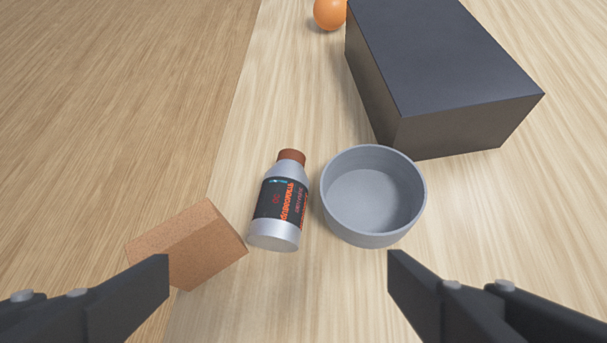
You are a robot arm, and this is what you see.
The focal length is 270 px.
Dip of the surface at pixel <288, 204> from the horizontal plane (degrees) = 30
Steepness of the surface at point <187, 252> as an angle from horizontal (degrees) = 90
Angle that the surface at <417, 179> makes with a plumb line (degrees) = 2
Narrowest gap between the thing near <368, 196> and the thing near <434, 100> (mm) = 6
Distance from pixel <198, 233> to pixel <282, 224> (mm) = 67
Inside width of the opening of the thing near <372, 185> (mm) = 88
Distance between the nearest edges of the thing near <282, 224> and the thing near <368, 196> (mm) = 12
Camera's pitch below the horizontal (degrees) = 57
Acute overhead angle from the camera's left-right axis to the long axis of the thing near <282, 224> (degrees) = 81
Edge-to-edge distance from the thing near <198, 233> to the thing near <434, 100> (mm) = 169
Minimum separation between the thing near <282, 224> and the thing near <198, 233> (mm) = 5
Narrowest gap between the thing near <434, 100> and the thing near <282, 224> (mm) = 85
